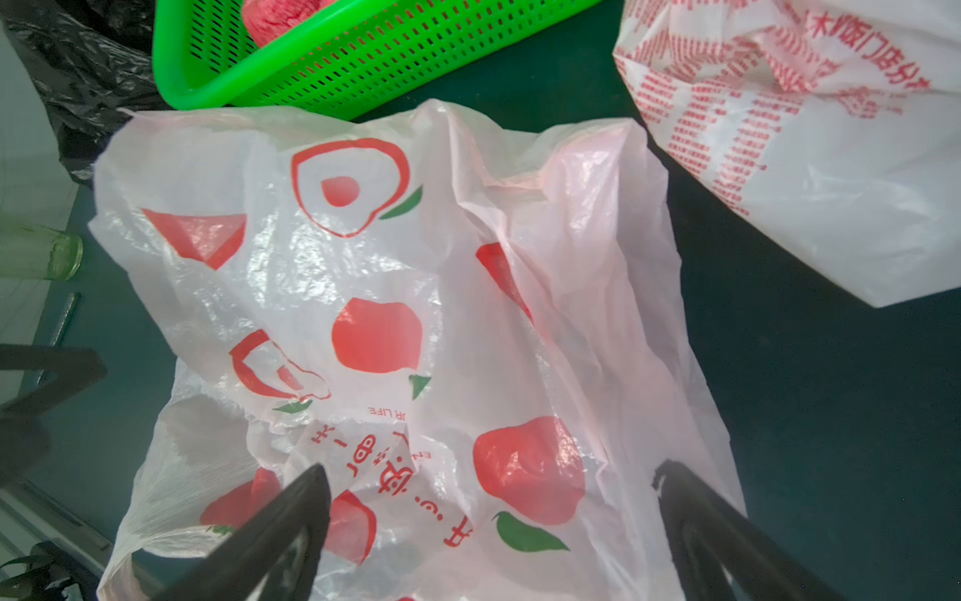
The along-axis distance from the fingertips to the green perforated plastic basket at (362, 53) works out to 0.225 meters.
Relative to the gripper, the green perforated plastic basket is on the left.
